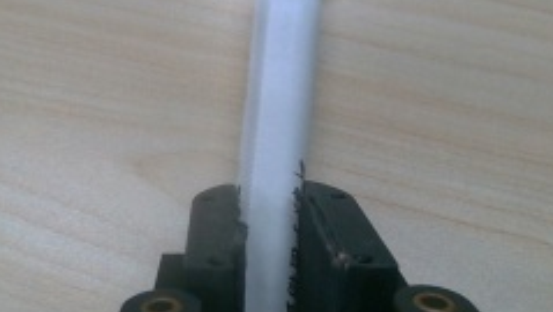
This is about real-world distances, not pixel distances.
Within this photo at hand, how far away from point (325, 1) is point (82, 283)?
10.2 centimetres

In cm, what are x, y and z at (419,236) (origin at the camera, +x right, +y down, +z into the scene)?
(3.3, 1.9, 12.1)

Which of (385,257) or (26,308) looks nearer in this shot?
(385,257)

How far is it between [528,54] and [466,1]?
23mm

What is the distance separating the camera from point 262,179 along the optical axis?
0.308ft

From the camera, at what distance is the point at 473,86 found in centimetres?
14.1

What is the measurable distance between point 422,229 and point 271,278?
50mm

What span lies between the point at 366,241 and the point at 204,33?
86mm

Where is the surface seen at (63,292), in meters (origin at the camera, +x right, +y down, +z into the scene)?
(-0.047, 0.030, 0.106)

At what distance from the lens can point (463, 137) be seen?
0.13 metres

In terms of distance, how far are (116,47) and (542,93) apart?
11.5 cm

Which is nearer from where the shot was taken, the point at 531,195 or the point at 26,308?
the point at 26,308

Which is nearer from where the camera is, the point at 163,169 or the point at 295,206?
the point at 295,206

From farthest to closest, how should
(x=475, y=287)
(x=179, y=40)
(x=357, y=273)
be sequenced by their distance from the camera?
1. (x=179, y=40)
2. (x=475, y=287)
3. (x=357, y=273)

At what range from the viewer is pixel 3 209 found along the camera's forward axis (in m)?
0.11

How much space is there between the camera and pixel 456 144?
0.436ft

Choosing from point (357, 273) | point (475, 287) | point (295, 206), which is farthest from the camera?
point (475, 287)

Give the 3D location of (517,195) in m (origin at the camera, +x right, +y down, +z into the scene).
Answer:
(0.058, 0.010, 0.128)

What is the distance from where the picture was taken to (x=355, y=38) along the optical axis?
145 millimetres

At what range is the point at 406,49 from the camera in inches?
5.70

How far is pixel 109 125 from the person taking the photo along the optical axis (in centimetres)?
12.5

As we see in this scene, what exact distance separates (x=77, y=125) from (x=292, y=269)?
70 millimetres

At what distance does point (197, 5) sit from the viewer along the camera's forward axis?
14.5cm
